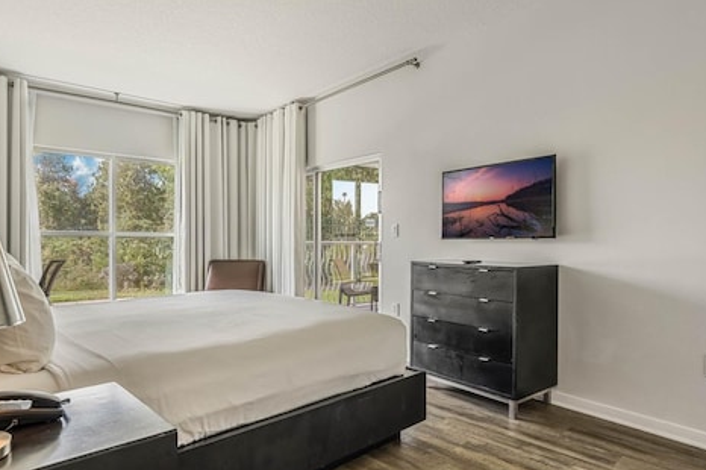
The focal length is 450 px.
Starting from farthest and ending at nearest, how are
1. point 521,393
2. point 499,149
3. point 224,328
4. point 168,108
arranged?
point 168,108
point 499,149
point 521,393
point 224,328

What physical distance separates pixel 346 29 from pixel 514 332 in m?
2.48

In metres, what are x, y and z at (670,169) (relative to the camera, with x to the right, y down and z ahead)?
(1.82, -0.38, 2.53)

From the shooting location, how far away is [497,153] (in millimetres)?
3376

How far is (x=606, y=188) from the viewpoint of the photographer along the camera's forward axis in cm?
280

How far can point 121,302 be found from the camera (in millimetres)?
3209

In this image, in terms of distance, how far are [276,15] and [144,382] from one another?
8.53 feet

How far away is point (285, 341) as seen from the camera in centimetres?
206

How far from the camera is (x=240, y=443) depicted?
1746mm

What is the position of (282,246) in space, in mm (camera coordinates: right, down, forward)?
(-821, 140, 5285)

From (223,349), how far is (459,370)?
182 centimetres

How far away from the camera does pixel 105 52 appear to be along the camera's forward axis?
380 centimetres

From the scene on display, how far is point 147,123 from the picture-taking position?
5308mm

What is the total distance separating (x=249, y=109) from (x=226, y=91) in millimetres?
710

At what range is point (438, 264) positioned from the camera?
3.24 m

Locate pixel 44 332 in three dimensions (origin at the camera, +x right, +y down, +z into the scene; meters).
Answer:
(-1.09, 0.35, 1.62)

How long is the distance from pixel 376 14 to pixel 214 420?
2.78 metres

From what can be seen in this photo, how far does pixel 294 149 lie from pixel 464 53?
219cm

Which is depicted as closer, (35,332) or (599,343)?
(35,332)

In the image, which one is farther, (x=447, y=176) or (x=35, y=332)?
(x=447, y=176)

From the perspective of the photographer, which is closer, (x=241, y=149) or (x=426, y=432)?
(x=426, y=432)

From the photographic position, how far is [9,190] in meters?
4.25

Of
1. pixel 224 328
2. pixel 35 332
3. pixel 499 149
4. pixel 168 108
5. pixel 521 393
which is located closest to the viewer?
pixel 35 332
